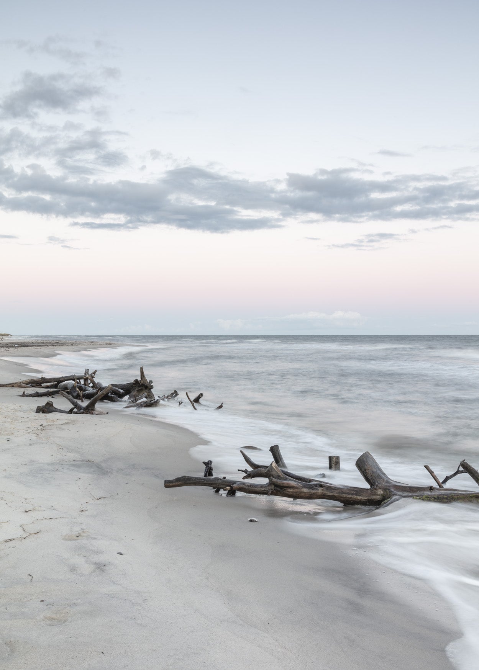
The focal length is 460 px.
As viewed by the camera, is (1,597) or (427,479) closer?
(1,597)

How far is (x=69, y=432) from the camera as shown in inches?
266

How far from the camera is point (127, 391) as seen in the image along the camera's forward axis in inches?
468

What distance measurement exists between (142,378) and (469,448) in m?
7.62

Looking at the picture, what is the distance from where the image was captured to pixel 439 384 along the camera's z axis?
826 inches

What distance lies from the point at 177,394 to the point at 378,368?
67.4 ft

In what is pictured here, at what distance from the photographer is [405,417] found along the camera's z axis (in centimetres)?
1299

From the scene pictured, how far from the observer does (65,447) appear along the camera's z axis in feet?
19.6

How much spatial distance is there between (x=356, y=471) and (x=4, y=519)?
16.6 ft

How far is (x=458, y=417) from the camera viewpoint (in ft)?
42.8

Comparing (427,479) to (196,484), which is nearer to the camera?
(196,484)

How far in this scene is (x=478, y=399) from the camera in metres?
16.4

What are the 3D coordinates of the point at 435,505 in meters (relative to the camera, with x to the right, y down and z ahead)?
(2.07, 1.80, 4.84)

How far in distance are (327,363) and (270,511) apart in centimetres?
2990

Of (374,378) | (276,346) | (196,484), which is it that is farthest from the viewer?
(276,346)

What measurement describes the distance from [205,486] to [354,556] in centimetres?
218

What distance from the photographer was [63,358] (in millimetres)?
28438

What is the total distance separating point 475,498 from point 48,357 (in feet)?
86.8

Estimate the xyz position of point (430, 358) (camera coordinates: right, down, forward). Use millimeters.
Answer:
(16936, 2128, 40656)

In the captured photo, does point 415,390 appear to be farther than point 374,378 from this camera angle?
No

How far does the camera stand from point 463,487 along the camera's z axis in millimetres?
6527

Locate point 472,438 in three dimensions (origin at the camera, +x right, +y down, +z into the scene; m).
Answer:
(5.25, 2.34, 10.33)

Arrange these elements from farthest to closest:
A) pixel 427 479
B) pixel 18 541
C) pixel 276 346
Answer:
pixel 276 346, pixel 427 479, pixel 18 541
